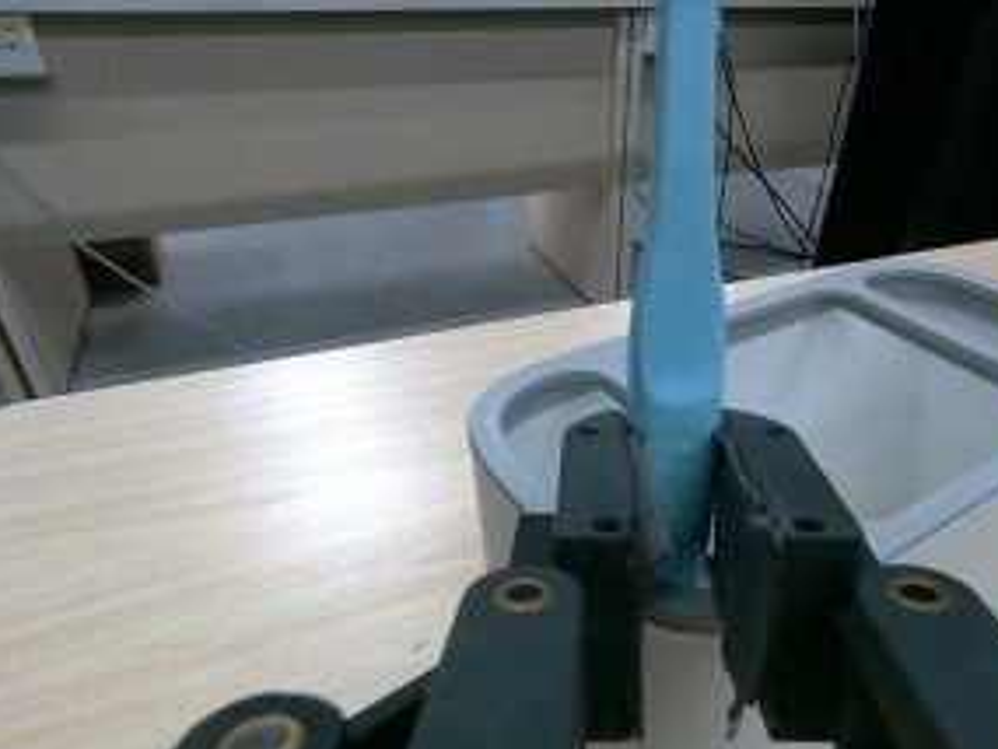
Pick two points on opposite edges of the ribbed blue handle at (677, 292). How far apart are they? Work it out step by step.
True size ≈ 1.0 cm
Edges: (635, 292), (719, 292)
Apparent size = 719 − 635 = 84 px
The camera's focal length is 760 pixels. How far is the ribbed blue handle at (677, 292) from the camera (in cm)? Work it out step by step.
Depth = focal length × true size ÷ apparent size = 760 × 1.0 ÷ 84 = 9.0 cm
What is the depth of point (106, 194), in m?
1.232
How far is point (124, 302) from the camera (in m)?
1.756
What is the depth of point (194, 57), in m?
1.171
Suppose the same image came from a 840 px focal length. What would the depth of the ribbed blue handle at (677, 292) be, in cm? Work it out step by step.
Depth = focal length × true size ÷ apparent size = 840 × 1.0 ÷ 84 = 10.0 cm
